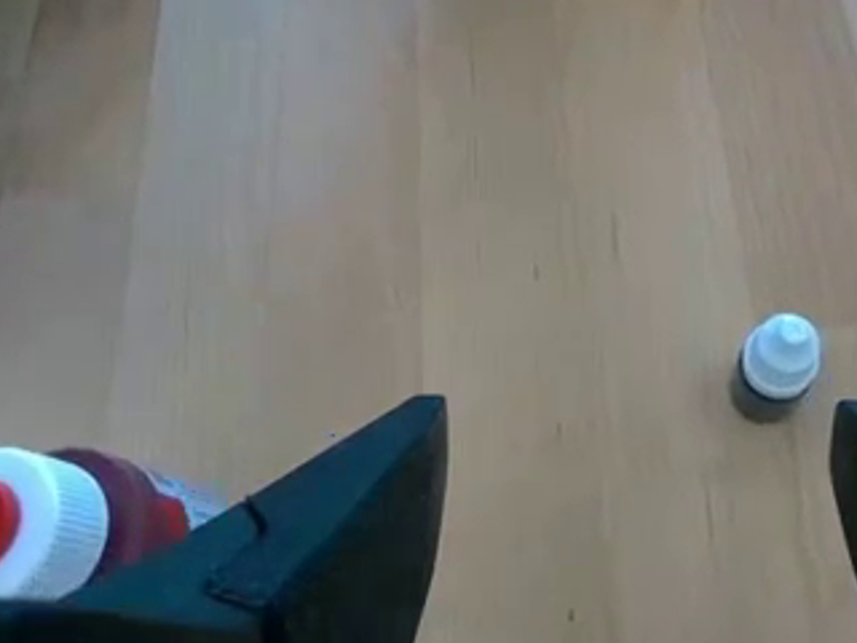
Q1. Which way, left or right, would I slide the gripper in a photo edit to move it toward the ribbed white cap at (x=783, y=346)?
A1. Right

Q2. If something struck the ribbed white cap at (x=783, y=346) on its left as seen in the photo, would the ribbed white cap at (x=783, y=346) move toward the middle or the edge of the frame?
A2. The edge

